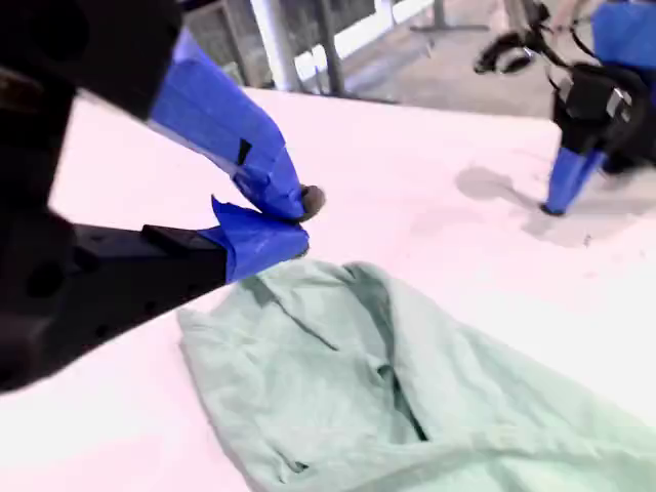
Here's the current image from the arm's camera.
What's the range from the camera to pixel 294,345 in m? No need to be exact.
Roughly 0.21 m from the viewpoint.
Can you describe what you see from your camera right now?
A pale green piece of fabric lies crumpled on a white surface, with my black gripper and its blue-covered fingertips close to its edge. Another dark robotic gripper with a blue tip is at the upper right. Behind the table there is a blurry floor with some upright posts.
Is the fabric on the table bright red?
No, it's pale green.
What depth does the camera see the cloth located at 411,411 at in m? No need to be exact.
The cloth located at 411,411 sits about 0.17 m away.
